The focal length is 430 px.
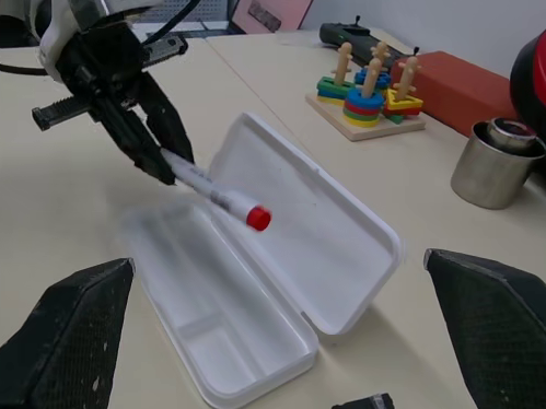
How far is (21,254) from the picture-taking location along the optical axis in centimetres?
33.8

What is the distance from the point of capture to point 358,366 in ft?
1.00

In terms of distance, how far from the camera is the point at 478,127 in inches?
19.27

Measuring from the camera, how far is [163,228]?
0.38m

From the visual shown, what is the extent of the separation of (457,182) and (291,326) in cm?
29.1

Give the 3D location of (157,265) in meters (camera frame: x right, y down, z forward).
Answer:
(-0.095, 0.051, 0.348)

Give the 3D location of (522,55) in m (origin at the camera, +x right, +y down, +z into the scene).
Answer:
(0.290, -0.174, 0.522)

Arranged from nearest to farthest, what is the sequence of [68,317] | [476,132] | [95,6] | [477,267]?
[68,317]
[477,267]
[95,6]
[476,132]

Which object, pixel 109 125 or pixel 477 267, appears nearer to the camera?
pixel 477 267

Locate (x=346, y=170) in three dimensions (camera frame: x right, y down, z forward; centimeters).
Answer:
(8.5, -4.0, 51.1)

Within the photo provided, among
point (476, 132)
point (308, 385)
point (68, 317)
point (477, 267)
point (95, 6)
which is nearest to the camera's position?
point (68, 317)

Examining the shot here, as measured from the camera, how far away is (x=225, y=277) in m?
0.34

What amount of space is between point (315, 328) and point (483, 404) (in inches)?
9.83

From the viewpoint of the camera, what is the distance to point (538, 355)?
0.218ft

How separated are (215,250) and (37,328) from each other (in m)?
0.30

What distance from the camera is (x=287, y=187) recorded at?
344 millimetres

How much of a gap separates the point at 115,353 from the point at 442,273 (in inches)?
2.89

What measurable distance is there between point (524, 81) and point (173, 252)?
0.43 metres

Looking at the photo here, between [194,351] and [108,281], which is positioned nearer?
[108,281]

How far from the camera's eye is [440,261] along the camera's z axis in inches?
3.91

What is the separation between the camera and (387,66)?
702mm

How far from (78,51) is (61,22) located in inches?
0.82

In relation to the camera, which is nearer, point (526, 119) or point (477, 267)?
point (477, 267)
